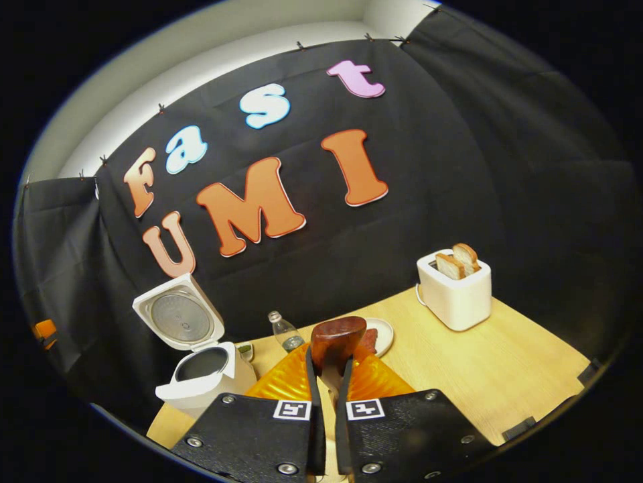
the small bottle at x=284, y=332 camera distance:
46 cm.
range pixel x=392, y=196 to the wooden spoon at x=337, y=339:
69 cm.
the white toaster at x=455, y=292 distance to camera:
35 cm.
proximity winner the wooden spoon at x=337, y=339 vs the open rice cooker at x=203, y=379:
The wooden spoon.
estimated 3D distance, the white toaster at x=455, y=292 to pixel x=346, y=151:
59 cm.
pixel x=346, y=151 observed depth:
68 cm.
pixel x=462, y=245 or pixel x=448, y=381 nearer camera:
Pixel x=448, y=381.
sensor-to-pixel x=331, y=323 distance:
11 cm.
